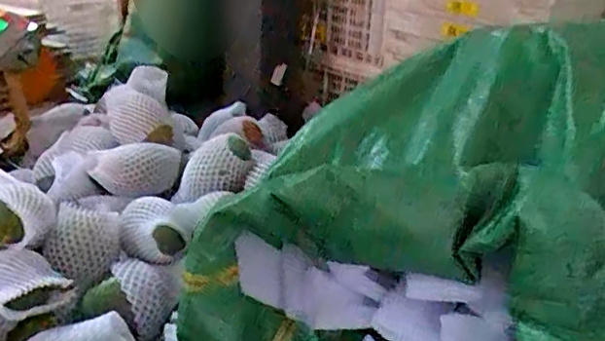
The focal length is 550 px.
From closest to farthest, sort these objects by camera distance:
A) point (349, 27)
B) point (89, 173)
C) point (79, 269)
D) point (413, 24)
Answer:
1. point (79, 269)
2. point (89, 173)
3. point (413, 24)
4. point (349, 27)

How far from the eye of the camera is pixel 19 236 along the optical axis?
2.803 feet

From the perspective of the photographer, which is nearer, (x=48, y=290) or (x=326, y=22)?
(x=48, y=290)

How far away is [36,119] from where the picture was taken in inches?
58.70

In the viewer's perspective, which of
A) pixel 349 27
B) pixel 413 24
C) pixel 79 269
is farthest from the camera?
pixel 349 27

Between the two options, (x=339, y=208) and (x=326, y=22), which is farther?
(x=326, y=22)

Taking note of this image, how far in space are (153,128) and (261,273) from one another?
0.50 m

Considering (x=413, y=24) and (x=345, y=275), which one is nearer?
(x=345, y=275)

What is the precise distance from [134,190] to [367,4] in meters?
0.72

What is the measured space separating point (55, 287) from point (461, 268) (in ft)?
1.87

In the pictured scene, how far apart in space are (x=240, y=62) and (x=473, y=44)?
1013 mm

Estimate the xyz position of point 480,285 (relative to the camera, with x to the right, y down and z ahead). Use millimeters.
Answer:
(210, 136, 649)

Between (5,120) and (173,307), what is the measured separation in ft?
3.15

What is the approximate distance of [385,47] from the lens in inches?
53.50

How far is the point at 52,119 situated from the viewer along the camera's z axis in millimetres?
1499

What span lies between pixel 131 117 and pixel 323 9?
0.63m

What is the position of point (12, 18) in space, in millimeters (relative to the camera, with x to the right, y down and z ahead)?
(-769, -403, 1454)

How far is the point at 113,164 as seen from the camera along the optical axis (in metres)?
1.06

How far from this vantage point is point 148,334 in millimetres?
843

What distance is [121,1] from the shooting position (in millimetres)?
2253

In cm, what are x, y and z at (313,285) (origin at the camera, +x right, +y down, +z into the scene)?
(1.6, 16.3, 77.4)

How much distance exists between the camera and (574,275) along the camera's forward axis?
59.1 centimetres

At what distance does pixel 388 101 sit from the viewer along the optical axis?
0.79 meters
